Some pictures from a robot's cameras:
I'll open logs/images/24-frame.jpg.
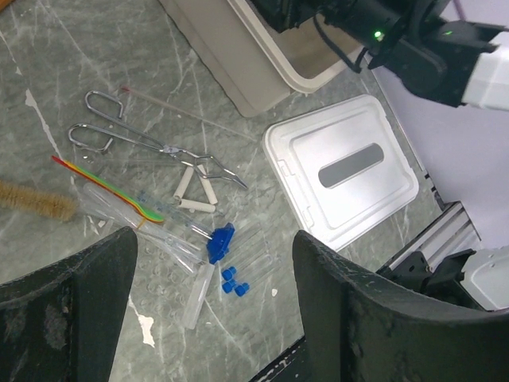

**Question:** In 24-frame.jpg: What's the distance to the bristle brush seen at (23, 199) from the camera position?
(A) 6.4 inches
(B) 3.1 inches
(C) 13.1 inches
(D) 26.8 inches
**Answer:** (C)

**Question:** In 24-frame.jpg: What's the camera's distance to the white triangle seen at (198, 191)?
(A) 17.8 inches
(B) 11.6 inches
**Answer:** (A)

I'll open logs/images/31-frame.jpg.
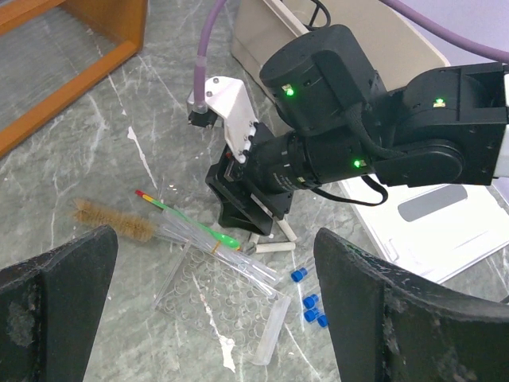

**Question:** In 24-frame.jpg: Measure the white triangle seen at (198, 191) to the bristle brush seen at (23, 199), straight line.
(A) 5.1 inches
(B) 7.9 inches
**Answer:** (B)

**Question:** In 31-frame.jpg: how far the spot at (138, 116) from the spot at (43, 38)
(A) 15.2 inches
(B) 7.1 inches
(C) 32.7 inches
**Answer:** (B)

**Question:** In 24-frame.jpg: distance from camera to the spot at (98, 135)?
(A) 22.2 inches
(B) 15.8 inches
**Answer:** (B)

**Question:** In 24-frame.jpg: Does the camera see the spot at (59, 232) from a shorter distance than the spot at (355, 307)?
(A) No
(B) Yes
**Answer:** (A)

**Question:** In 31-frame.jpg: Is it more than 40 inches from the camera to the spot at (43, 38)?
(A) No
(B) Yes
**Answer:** (A)

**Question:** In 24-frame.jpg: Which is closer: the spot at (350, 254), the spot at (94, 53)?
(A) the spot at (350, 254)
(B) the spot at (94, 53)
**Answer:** (B)

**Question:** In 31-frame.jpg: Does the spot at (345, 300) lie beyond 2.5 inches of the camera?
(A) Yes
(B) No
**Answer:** (A)

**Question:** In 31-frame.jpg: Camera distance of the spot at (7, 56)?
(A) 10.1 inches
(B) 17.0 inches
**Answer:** (B)

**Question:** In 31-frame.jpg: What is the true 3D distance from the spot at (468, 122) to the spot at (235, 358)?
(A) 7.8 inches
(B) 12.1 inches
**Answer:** (B)

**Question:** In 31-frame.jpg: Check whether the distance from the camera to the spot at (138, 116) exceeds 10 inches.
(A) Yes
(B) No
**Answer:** (A)

